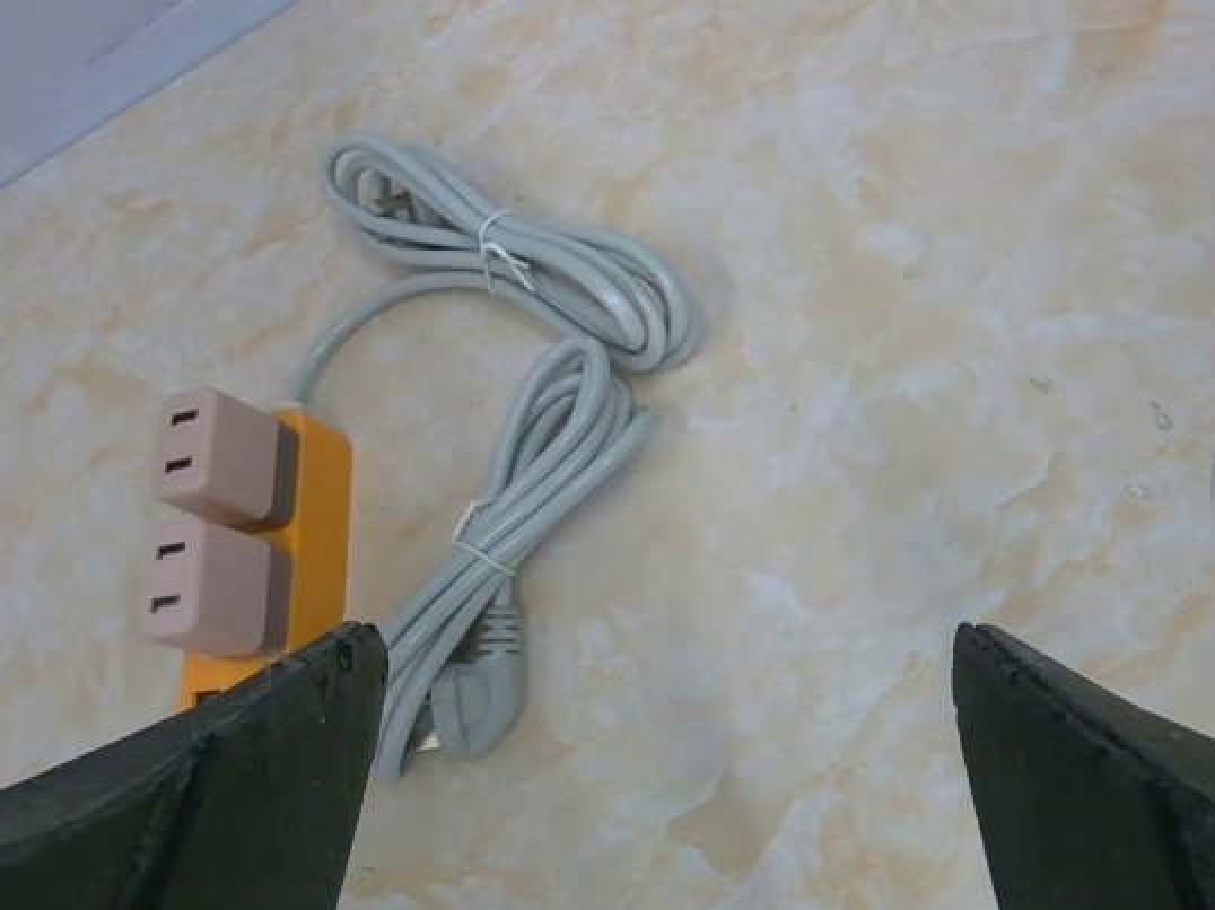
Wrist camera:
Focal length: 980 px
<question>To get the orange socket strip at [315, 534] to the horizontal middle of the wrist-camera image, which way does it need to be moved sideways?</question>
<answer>right</answer>
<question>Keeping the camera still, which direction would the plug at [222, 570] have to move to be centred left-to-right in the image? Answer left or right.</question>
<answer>right</answer>
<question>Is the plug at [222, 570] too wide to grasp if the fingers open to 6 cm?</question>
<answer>No.</answer>
